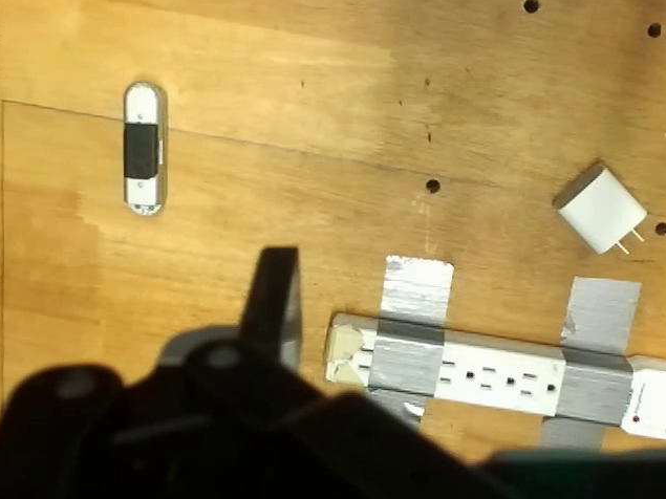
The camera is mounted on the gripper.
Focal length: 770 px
Input: Distance of the adapter at (601, 210) from the lens?
Output: Approximately 19.4 in.
Input: How far apart are the adapter at (601, 210) and the surface at (374, 485) in real space, point to point?
Output: The distance is about 17.7 in.
Input: Estimate the camera's range to the surface at (90, 21).
Output: The surface at (90, 21) sits about 20.9 in away.
Input: I'm wondering how far the grey tape at (600, 388) is from the surface at (165, 221).
Output: Around 12.9 in, point to point.
Input: So how far away from us is the grey tape at (600, 388) in this picture?
Output: Somewhere near 20.5 in.
Input: What is the depth value of the surface at (499, 68)?
Output: Close to 19.7 in.
